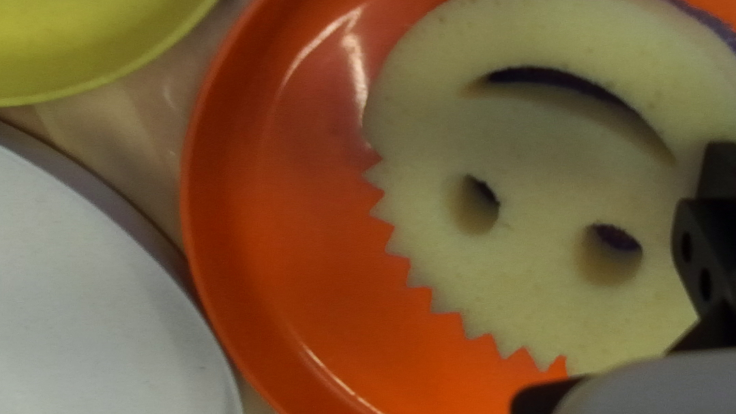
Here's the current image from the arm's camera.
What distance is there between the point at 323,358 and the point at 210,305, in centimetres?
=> Close to 5.5cm.
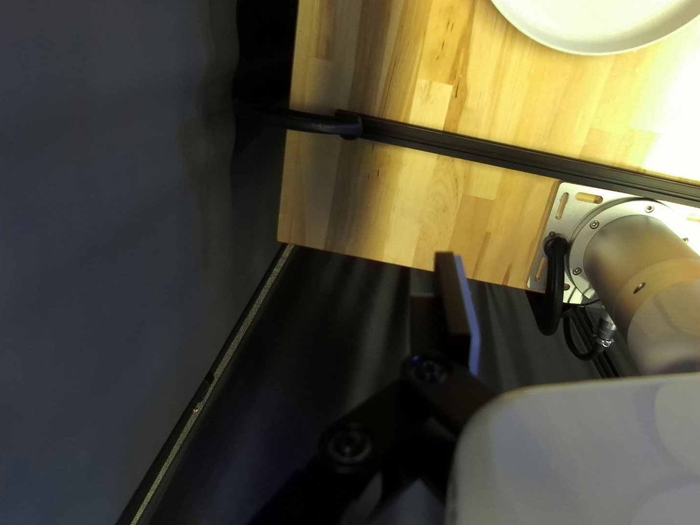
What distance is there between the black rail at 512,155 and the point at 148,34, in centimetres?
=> Close to 34.3cm.
